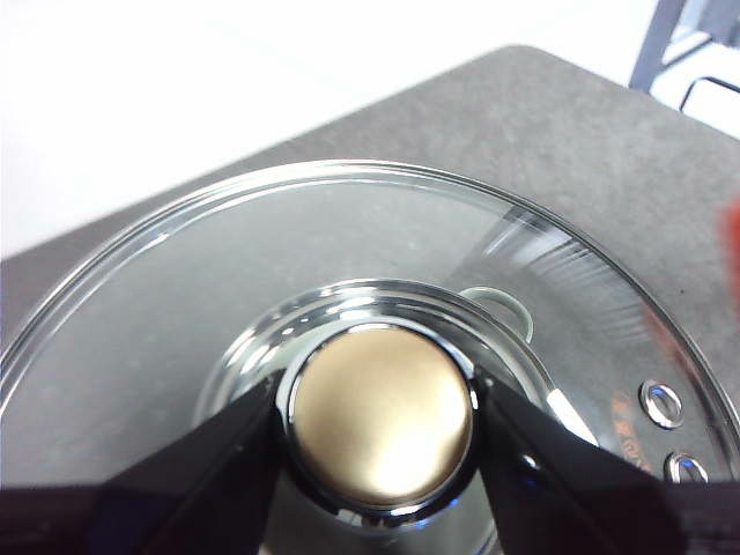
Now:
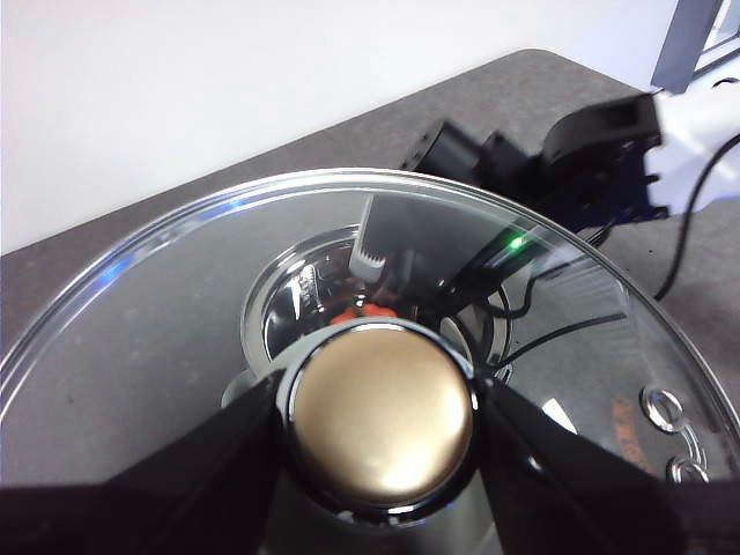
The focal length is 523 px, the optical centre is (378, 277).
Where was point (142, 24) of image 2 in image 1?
[55, 17]
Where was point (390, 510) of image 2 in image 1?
moved
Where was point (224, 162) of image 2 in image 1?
[170, 182]
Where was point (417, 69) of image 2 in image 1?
[396, 69]
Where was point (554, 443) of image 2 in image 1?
on the gripper
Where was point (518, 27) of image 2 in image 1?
[505, 20]
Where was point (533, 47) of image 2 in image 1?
[519, 44]
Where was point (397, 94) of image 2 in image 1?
[373, 97]
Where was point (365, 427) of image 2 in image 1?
moved
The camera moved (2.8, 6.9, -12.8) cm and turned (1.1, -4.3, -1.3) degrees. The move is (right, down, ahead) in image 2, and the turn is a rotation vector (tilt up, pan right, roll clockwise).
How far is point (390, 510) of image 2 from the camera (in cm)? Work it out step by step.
In image 1: it moved, so can't triangulate
Depth ≈ 9.7 cm
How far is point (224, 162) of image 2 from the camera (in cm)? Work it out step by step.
In image 1: (170, 182)
Lens distortion: small
Without the rotation = (170, 182) rotated by (-1.1, 4.3, 1.3) degrees = (217, 191)
Parallax in y = 191 - 162 = 29 px
Pixels from centre = 191 - 277 = -86 px
Depth = (focal length × move down - pixels from centre × move ahead) / parallax = (523 × 6.9 - (-86) × (-12.8)) / 29 = (3608.7 - 1100.8) / 29 = 2507.9 / 29 = 86.5 cm
